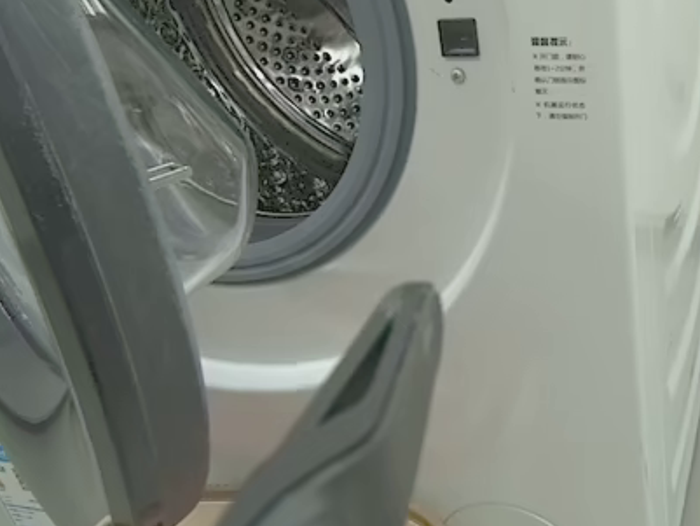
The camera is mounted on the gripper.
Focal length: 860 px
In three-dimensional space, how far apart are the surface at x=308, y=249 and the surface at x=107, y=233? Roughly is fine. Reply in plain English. Just about 29 centimetres.
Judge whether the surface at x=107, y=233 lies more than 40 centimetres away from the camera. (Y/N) N
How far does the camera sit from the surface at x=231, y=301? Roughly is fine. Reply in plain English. Approximately 63 centimetres.
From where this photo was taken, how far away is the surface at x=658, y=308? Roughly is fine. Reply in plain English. 55 centimetres, roughly.
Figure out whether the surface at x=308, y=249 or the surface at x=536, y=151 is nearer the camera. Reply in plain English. Should be the surface at x=536, y=151.
